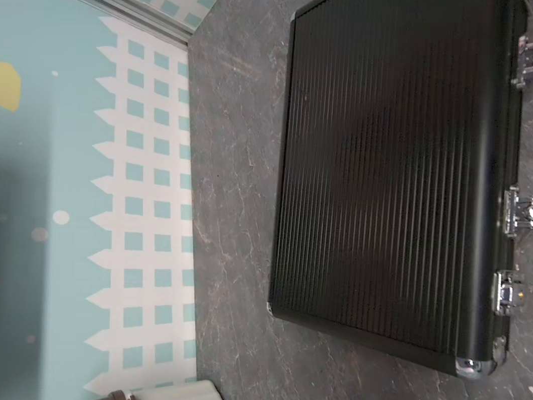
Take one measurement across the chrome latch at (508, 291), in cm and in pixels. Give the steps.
Physical size ≈ 2.6 cm
Edges: (508, 315), (509, 271)
Size in the image = sqrt((509 - 508)^2 + (315 - 271)^2) = 44 px
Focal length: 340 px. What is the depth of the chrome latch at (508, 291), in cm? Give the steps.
Depth = focal length * physical size / size in the image = 340 * 2.6 / 44 = 20.1 cm
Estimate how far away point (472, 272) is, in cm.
20.7
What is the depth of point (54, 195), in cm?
52.7
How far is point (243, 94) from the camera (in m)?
0.531
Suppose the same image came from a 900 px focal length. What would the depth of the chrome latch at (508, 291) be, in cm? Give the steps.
Depth = focal length * physical size / size in the image = 900 * 2.6 / 44 = 53.2 cm
